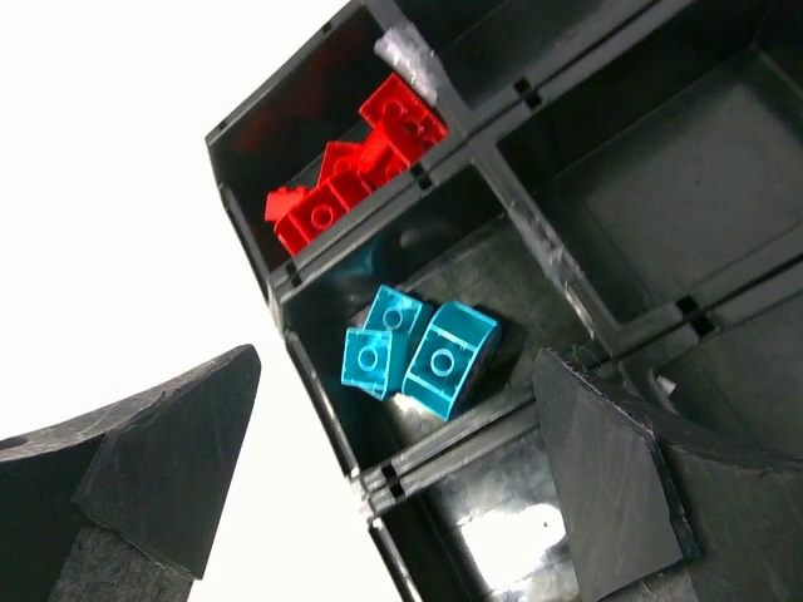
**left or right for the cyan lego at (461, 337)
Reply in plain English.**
The lateral correction needed for the cyan lego at (461, 337) is to the right.

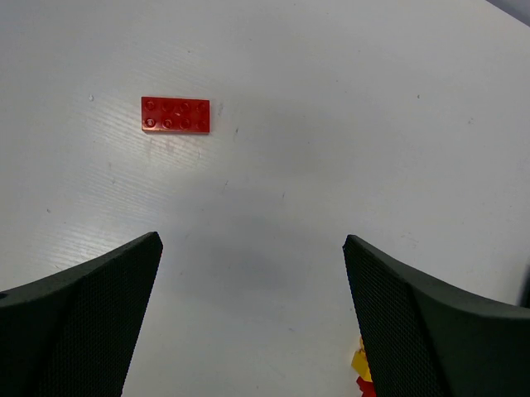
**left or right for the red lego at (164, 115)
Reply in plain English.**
The lateral correction needed for the red lego at (164, 115) is to the left.

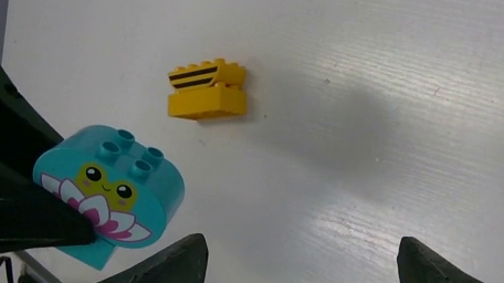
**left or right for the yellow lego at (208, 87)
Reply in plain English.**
The lateral correction needed for the yellow lego at (208, 87) is to the left.

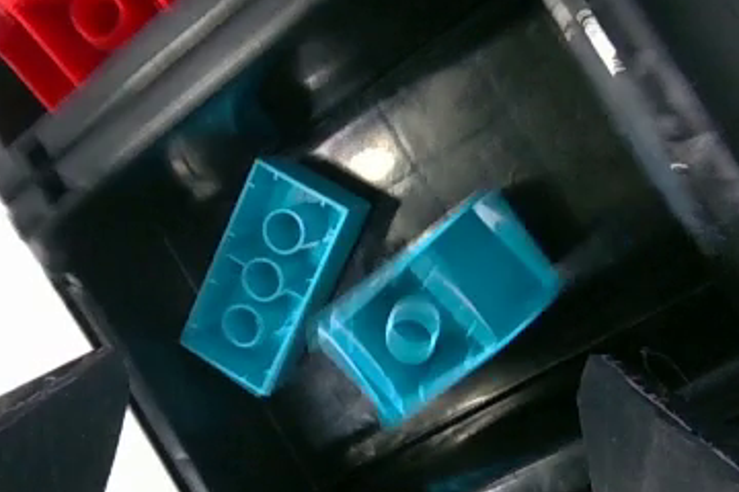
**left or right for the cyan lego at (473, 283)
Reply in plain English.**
The lateral correction needed for the cyan lego at (473, 283) is to the right.

